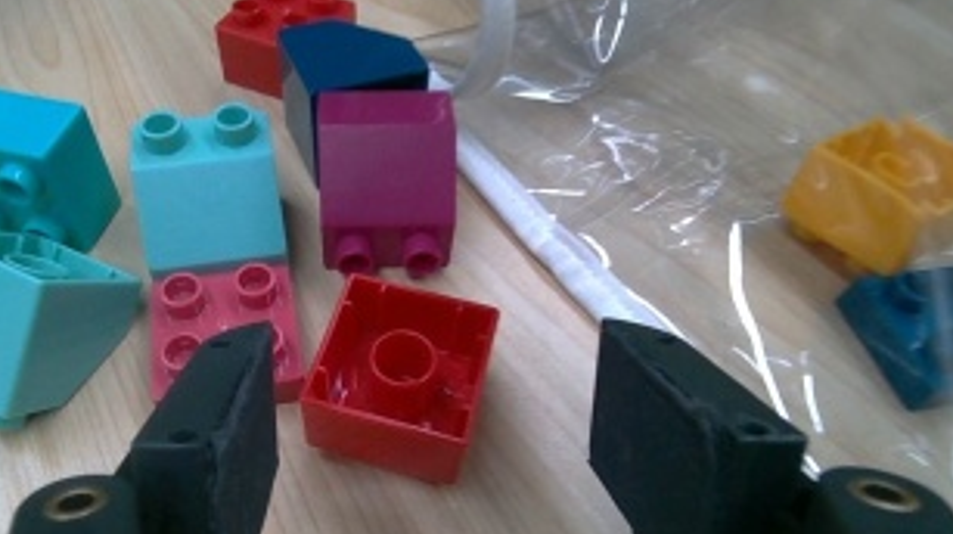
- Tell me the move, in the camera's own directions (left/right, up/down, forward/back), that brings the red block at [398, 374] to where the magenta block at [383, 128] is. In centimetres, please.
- 0.3 centimetres left, 5.4 centimetres up, 1.2 centimetres forward
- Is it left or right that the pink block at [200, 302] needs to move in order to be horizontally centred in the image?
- right
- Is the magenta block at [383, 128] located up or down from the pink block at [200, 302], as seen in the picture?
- up
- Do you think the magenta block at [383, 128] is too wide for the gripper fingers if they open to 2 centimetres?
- yes
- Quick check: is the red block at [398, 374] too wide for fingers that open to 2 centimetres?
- yes
